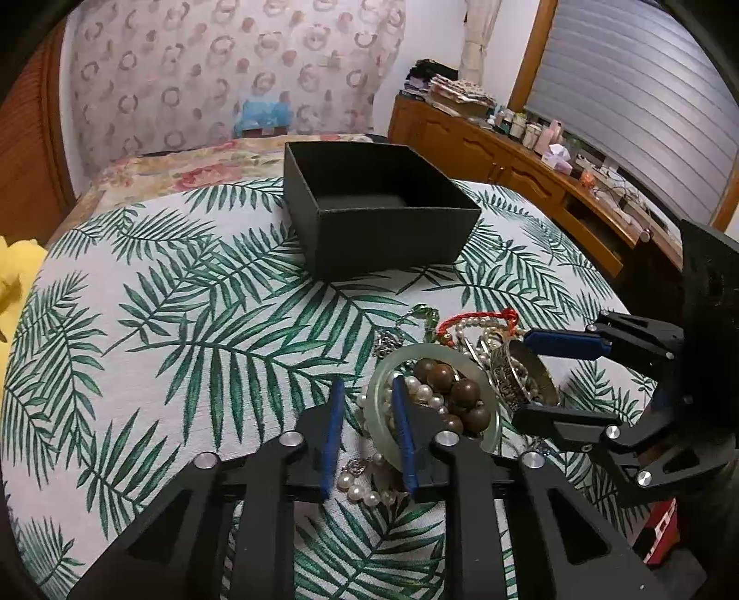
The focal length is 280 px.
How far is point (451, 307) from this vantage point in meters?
0.204

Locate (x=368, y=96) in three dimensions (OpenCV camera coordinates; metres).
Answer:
(-0.007, -1.590, 1.629)

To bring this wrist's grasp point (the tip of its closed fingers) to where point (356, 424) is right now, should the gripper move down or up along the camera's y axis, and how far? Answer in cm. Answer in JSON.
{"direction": "down", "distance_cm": 2.2}

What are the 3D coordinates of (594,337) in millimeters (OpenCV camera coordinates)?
(139, 14, 135)

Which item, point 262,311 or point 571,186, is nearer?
point 262,311

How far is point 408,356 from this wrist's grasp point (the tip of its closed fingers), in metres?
0.025

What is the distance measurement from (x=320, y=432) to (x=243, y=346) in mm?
90

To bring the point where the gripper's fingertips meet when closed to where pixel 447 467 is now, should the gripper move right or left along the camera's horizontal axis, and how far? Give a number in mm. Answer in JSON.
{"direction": "right", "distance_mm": 22}

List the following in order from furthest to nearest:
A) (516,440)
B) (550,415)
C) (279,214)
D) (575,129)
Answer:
(575,129) > (279,214) > (516,440) > (550,415)

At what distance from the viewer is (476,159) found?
1317mm

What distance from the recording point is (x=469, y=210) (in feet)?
0.622

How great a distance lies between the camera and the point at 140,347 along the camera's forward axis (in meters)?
0.132

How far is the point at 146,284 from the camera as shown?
6.29 inches

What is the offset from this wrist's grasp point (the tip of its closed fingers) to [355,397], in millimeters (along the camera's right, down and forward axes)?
(-7, 9, 17)

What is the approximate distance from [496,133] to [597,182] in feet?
2.130

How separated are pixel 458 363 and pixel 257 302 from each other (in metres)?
0.126

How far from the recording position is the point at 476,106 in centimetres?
129.8

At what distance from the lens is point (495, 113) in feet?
4.541

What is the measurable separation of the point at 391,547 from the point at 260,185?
0.319m

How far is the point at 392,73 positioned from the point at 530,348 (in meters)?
2.295

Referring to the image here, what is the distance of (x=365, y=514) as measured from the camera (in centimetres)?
10.9

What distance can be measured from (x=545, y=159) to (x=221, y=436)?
151.2 centimetres

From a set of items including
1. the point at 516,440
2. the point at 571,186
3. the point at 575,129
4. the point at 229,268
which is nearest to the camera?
the point at 516,440

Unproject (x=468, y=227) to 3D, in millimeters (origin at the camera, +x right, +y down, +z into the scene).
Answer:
(76, -67, 204)

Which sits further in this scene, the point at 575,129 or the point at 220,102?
the point at 220,102

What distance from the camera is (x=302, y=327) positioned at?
168mm

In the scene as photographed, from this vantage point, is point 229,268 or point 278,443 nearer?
point 278,443
